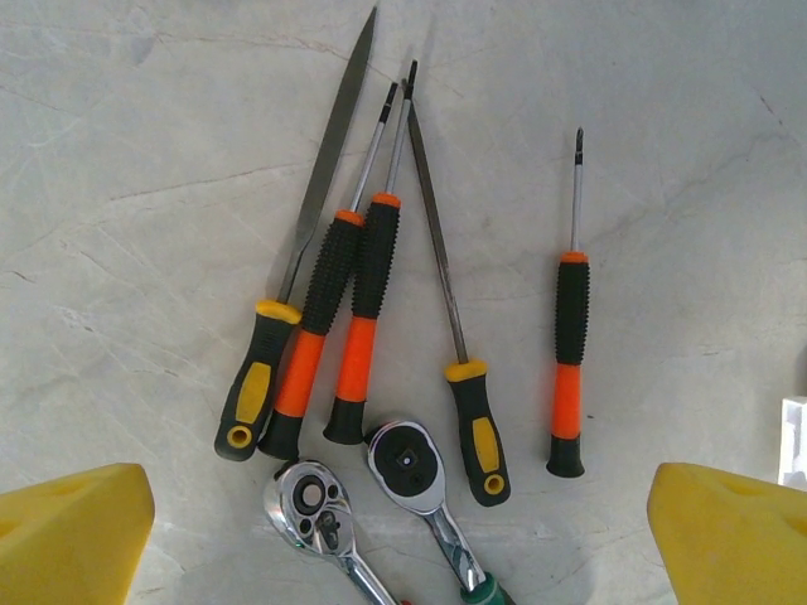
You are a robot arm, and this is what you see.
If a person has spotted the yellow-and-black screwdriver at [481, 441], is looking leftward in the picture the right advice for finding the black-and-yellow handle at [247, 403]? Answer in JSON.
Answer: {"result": "yes"}
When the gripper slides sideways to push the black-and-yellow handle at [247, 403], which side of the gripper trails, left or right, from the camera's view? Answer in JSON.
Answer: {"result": "right"}
